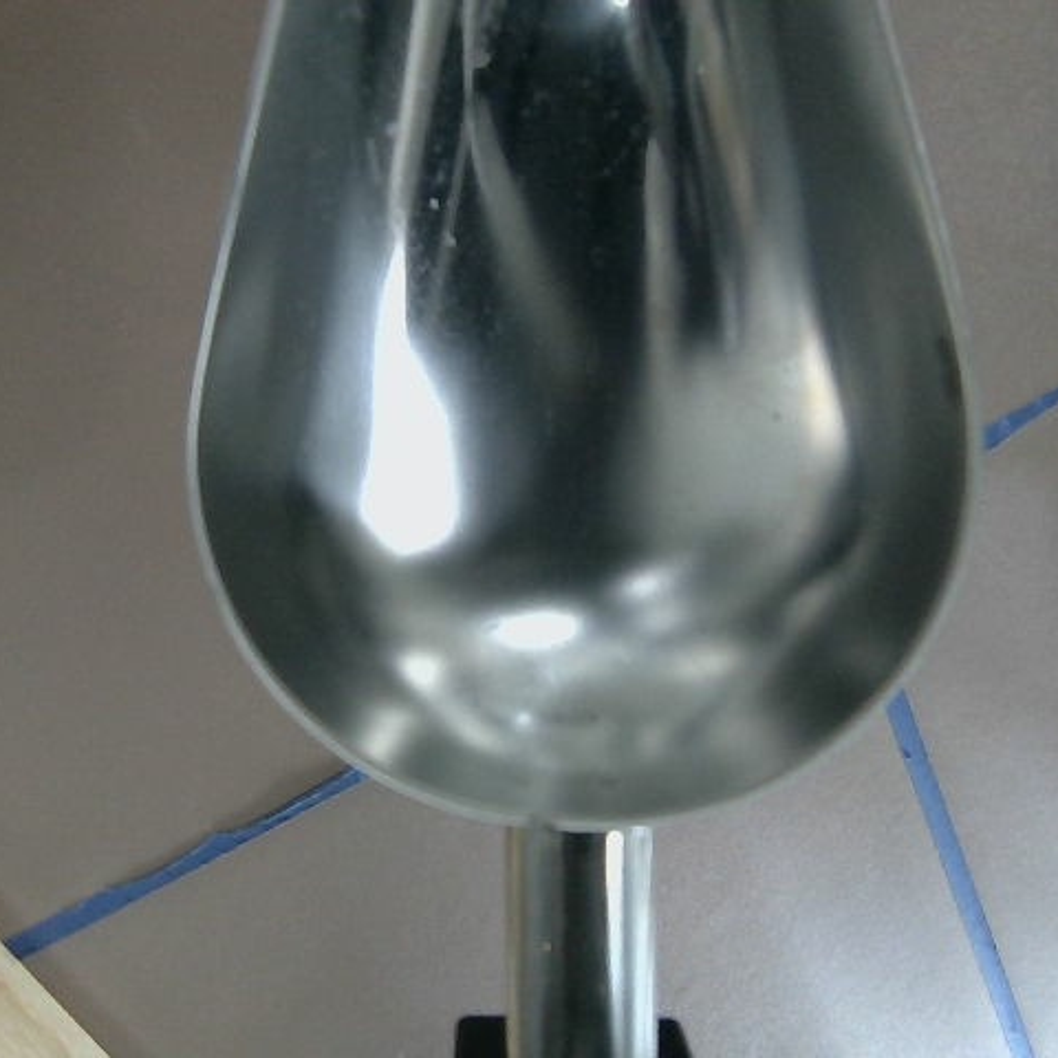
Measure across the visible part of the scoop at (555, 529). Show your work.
True size ≈ 9.8 cm
Edges: (201, 529), (959, 529)
Size in the image = 959 − 201 = 758 px
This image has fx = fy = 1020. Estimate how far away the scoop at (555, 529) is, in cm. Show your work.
Distance from the camera = focal length × true size / size in the image = 1020 × 9.8 / 758 = 13.2 cm
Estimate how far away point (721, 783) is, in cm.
11.2
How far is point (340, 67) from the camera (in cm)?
13.3
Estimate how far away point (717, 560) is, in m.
0.125
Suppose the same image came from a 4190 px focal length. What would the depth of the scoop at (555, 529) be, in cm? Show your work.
Distance from the camera = focal length × true size / size in the image = 4190 × 9.8 / 758 = 54.2 cm
